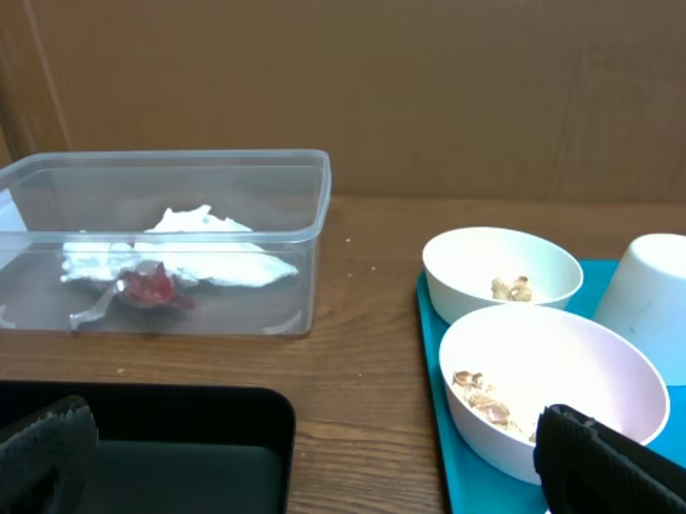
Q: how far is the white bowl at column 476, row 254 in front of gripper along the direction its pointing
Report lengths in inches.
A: Approximately 12.3 inches.
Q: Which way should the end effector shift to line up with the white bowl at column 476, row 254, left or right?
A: Looks like right.
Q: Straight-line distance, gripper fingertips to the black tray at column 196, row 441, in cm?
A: Approximately 21.6 centimeters.
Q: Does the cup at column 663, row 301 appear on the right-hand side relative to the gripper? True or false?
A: true
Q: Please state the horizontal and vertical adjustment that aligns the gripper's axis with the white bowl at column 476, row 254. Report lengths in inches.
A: Move 5.7 inches right and 4.4 inches down.
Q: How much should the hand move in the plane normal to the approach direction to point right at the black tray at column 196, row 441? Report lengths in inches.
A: Move the gripper 2.9 inches left and 6.0 inches down.
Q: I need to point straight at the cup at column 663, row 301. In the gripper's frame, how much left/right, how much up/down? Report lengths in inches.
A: The sideways and vertical offset from the gripper's axis to the cup at column 663, row 301 is 8.8 inches right and 3.3 inches down.
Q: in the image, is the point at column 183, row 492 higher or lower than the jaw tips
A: In the image, the point at column 183, row 492 appears lower than the jaw tips.
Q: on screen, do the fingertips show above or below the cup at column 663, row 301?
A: The fingertips appear below the cup at column 663, row 301 in the 2D image.
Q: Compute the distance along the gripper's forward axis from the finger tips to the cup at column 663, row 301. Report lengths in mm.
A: 184 millimeters more.
